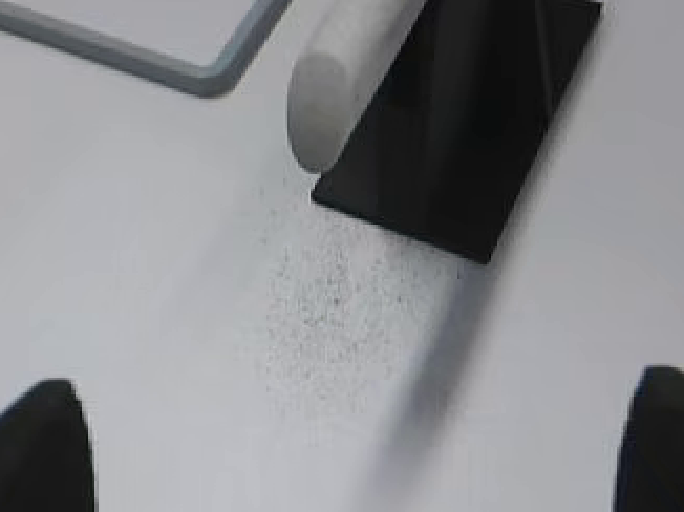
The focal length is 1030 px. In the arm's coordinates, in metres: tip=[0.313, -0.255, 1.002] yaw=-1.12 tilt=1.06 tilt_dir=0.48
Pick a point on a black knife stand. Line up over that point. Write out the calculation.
Black knife stand: at (477, 47)
Spot straight below the gripper: below the image
Gap right in the image: about 0.041 m
Gap up in the image: about 0.238 m
Image right, in the arm's axes = (cos(yaw), sin(yaw)) = (cos(-1.12), sin(-1.12)) = (0.436, -0.900)
Image up, in the arm's axes = (-sin(yaw), cos(yaw)) = (0.900, 0.436)
Move = gap right * image right + gap up * image up = 0.041 * (0.436, -0.900) + 0.238 * (0.900, 0.436) = (0.232, 0.067) m
Goal = tip + move = (0.313, -0.255) + (0.232, 0.067) = (0.545, -0.188) m
Distance to move = sqrt(0.232^2 + 0.067^2) = 0.241 m
Lined up before moving (within 0.02 m)? 0.241 >= 0.02, so no
